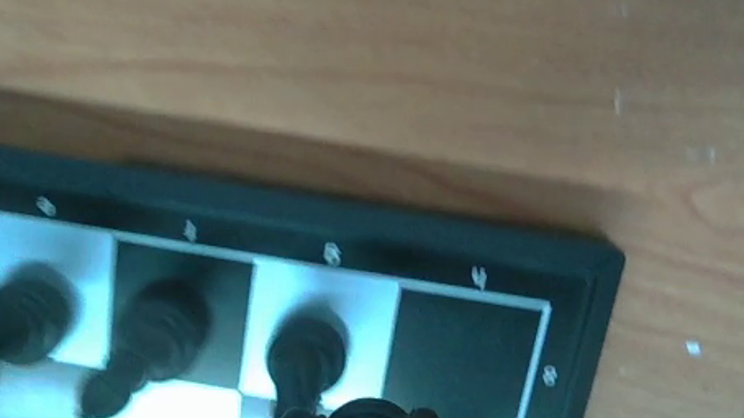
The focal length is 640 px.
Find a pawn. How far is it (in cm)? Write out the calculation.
Location: (161, 330)
Edges: (111, 341), (179, 375)
Size in the image = √((179 - 111)² + (375 - 341)²) = 76 px
Physical size ≈ 1.7 cm
Distance = focal length × physical size / size in the image = 640 × 1.7 / 76 = 14.3 cm
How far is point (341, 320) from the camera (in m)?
0.141
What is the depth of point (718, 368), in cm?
15.6
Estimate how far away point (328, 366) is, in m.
0.139
